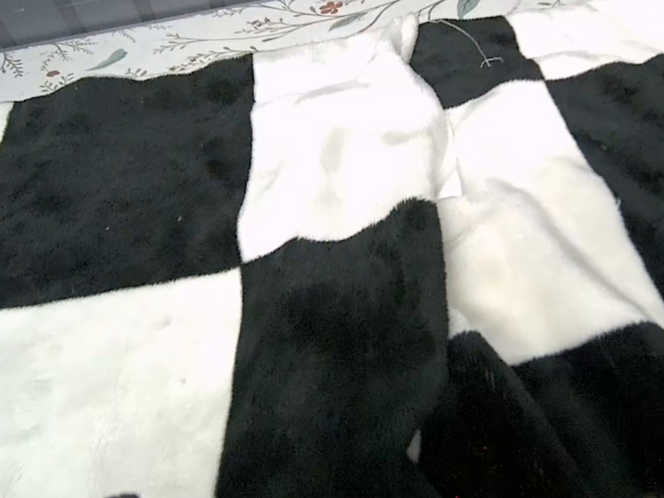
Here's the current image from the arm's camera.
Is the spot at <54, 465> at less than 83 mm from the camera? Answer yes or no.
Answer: no
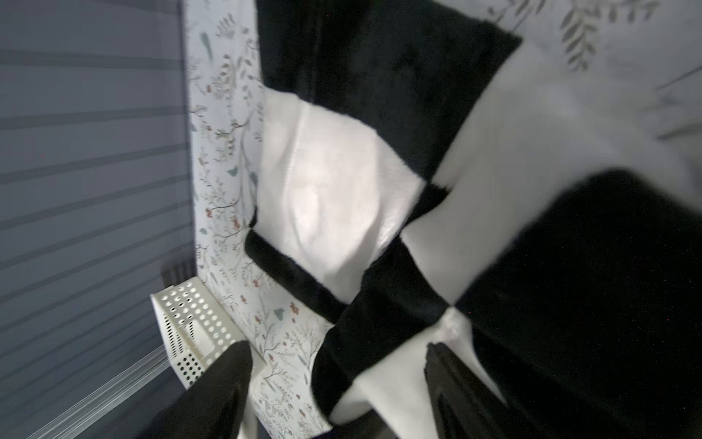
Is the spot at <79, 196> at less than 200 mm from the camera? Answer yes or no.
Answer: no
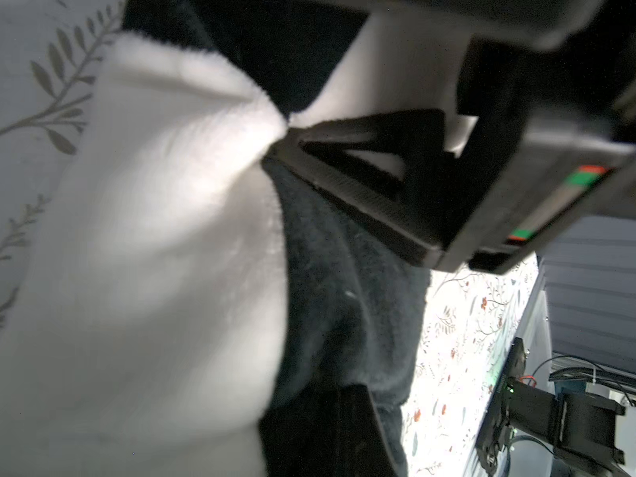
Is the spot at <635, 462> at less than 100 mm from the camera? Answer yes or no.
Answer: no
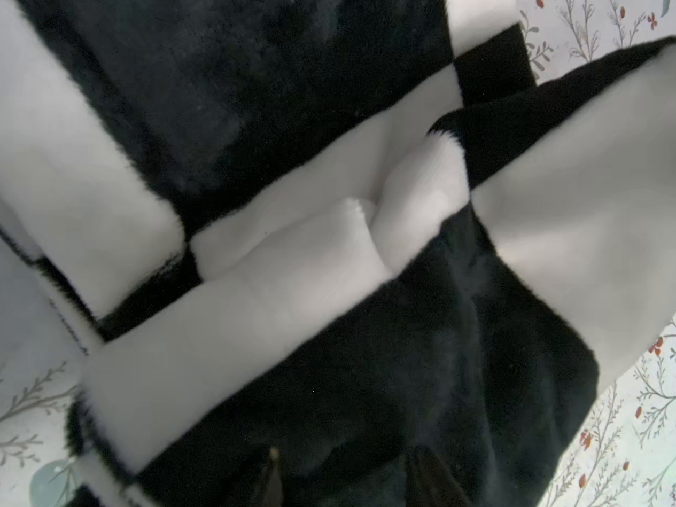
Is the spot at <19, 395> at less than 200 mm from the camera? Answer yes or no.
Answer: yes
